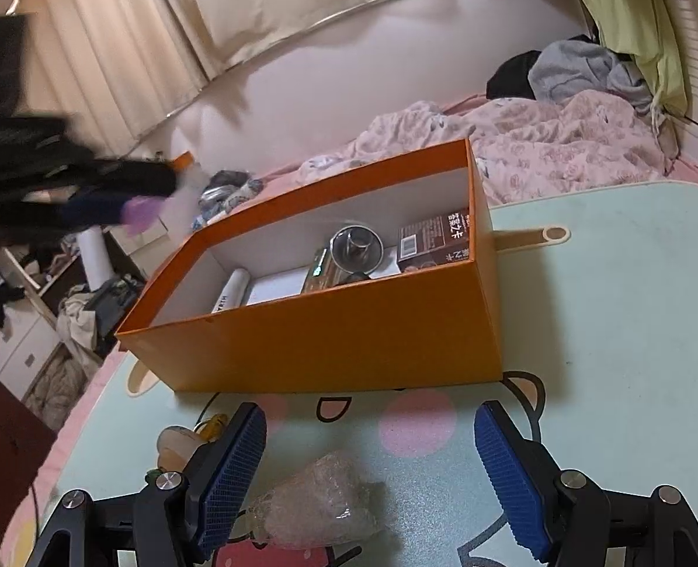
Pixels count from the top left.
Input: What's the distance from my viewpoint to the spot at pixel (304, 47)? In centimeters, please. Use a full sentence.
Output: From where the picture was taken, the spot at pixel (304, 47) is about 123.3 cm away.
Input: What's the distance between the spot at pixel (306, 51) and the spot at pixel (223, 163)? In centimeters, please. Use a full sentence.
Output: The straight-line distance between the spot at pixel (306, 51) and the spot at pixel (223, 163) is 69.9 cm.
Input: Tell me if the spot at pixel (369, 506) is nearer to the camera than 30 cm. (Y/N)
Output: Y
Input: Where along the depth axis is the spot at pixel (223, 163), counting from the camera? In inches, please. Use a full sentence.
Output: From the lens, the spot at pixel (223, 163) is about 65.2 in away.
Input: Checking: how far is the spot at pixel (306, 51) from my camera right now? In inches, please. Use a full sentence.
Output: The camera is separated from the spot at pixel (306, 51) by 48.9 in.
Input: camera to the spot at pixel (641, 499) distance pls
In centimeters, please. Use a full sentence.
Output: The range from the camera to the spot at pixel (641, 499) is 5.3 cm.
